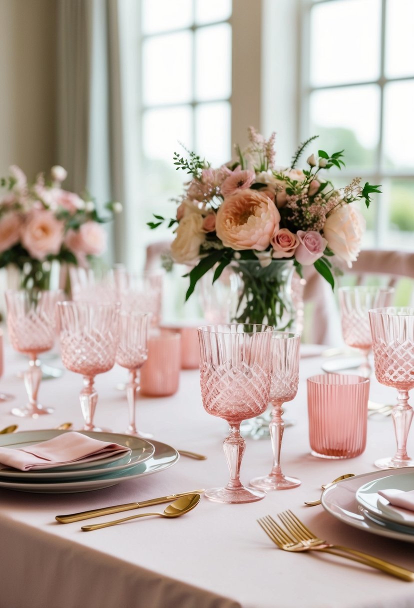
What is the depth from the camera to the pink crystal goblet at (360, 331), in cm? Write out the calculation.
Edges: (385, 287), (361, 375)
Physical size across the line of sight ≈ 18.1 cm
Size in pixels = √((385 − 361)² + (375 − 287)²) = 91 px
Focal length ≈ 740 px
Depth = focal length × physical size ÷ size in pixels = 740 × 18.1 ÷ 91 = 147.2 cm
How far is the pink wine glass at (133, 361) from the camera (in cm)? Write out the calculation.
Edges: (132, 311), (134, 435)
Physical size across the line of sight ≈ 20.8 cm
Size in pixels = √((134 − 132)² + (435 − 311)²) = 124 px
Depth = focal length × physical size ÷ size in pixels = 740 × 20.8 ÷ 124 = 124.1 cm
